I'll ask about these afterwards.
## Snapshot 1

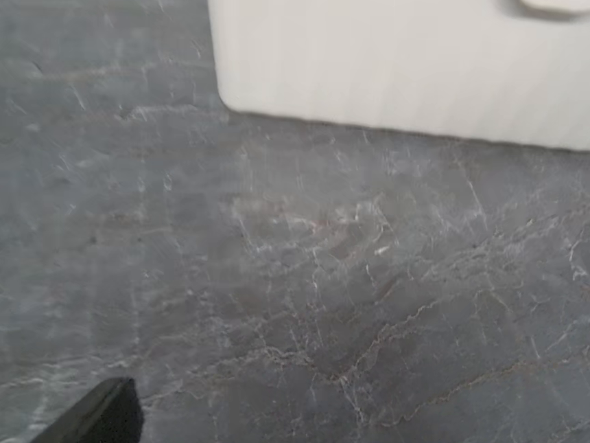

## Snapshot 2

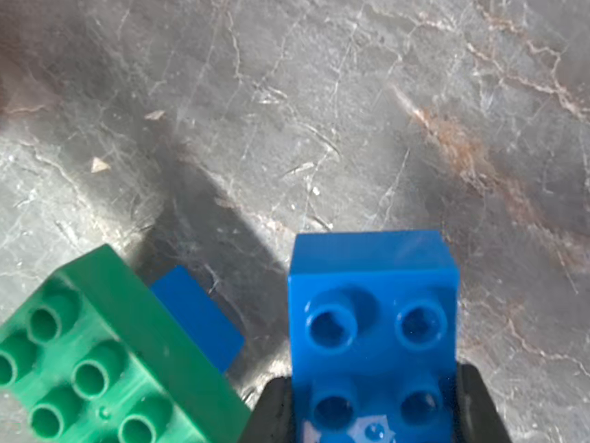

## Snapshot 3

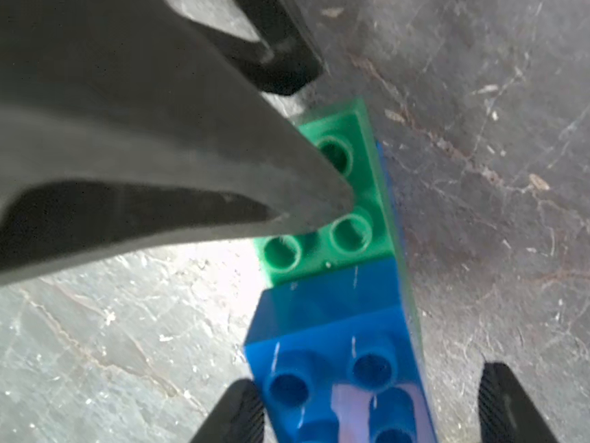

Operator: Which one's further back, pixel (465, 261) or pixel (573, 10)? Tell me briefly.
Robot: I'd go with pixel (465, 261).
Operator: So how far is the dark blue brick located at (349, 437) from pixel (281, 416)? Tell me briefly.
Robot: approx 1.5 centimetres
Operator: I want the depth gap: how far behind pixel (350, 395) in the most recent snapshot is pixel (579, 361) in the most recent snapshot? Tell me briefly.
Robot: It's 5.3 centimetres farther away.
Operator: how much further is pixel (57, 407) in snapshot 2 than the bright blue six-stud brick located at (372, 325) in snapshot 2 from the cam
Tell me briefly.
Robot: About 3.7 centimetres further away.
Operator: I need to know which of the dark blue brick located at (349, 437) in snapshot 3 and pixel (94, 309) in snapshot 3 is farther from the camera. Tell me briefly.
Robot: My answer is pixel (94, 309) in snapshot 3.
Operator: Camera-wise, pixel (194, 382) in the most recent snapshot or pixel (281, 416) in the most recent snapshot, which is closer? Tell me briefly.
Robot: Closer: pixel (281, 416) in the most recent snapshot
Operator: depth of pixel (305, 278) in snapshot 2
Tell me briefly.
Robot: Pixel (305, 278) in snapshot 2 sits about 8.8 centimetres away.
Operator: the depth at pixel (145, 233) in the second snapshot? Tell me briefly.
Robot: 15.8 centimetres.
